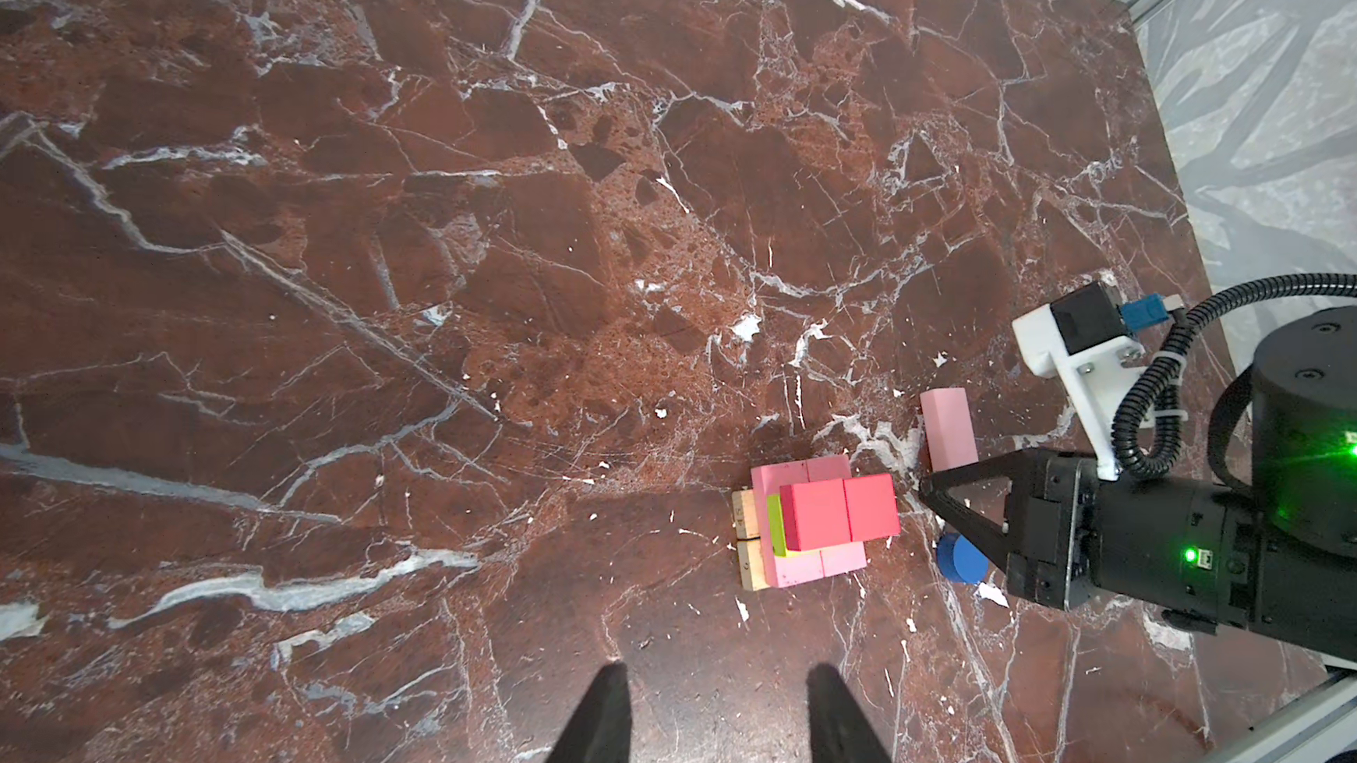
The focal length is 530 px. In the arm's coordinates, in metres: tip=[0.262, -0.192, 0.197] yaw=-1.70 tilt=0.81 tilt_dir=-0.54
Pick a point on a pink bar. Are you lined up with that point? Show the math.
Pink bar: pixel (945, 402)
Going straight down, the gripper lands at: (574, 607)
Offset right in the image ≈ 0.239 m
Offset up in the image ≈ 0.117 m
Image right, in the arm's axes = (cos(yaw), sin(yaw)) = (cos(-1.70), sin(-1.70)) = (-0.129, -0.992)
Image up, in the arm's axes = (-sin(yaw), cos(yaw)) = (0.992, -0.129)
Move = offset right · image right + offset up · image up = 0.239 · (-0.129, -0.992) + 0.117 · (0.992, -0.129) = (0.085, -0.252) m
Goal = tip + move = (0.262, -0.192) + (0.085, -0.252) = (0.347, -0.444) m
Length of the move = √(0.085² + (-0.252)²) = 0.266 m
Lined up (within 0.02 m)? 0.266 ≥ 0.02, so no
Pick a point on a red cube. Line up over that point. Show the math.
Red cube: pixel (872, 489)
Going straight down, the gripper lands at: (574, 607)
Offset right in the image ≈ 0.138 m
Offset up in the image ≈ 0.053 m
Image right, in the arm's axes = (cos(yaw), sin(yaw)) = (cos(-1.70), sin(-1.70)) = (-0.129, -0.992)
Image up, in the arm's axes = (-sin(yaw), cos(yaw)) = (0.992, -0.129)
Move = offset right · image right + offset up · image up = 0.138 · (-0.129, -0.992) + 0.053 · (0.992, -0.129) = (0.035, -0.144) m
Goal = tip + move = (0.262, -0.192) + (0.035, -0.144) = (0.297, -0.336) m
Length of the move = √(0.035² + (-0.144)²) = 0.148 m
Lined up to begin with (within 0.02 m)? 0.148 ≥ 0.02, so no
